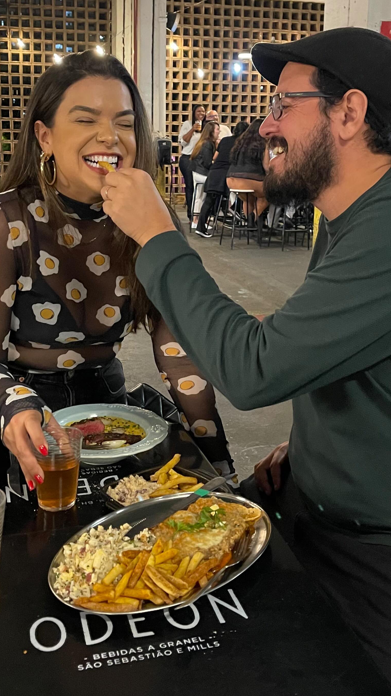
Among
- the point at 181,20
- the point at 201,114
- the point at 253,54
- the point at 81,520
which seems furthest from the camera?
the point at 181,20

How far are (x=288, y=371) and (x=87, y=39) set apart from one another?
12.1m

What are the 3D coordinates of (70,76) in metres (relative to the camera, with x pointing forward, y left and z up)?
(1.63, 0.30, 0.65)

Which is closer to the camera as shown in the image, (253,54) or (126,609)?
(126,609)

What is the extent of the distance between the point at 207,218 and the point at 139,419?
323 inches

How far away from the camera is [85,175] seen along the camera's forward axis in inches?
63.3

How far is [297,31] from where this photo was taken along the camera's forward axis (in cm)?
1258

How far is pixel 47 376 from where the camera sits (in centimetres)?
163

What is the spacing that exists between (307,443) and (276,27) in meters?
12.7

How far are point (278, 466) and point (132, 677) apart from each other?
0.88 metres

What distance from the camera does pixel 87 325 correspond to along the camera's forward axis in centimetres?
168

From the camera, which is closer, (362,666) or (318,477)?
(362,666)

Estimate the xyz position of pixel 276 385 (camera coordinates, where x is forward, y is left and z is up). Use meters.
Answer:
(1.08, -0.12, -0.05)

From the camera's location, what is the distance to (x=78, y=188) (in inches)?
65.5

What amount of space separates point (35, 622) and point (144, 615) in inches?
5.2

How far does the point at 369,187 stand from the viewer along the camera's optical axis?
50.0 inches

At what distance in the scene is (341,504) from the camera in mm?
1241

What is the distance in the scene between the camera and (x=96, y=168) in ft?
5.27

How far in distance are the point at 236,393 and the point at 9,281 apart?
712 millimetres

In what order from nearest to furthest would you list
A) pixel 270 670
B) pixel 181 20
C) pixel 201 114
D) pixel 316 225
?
1. pixel 270 670
2. pixel 316 225
3. pixel 201 114
4. pixel 181 20

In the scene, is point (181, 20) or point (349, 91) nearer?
point (349, 91)

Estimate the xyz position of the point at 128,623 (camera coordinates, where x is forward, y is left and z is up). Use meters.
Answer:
(0.88, 0.08, -0.33)

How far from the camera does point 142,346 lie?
4784 mm
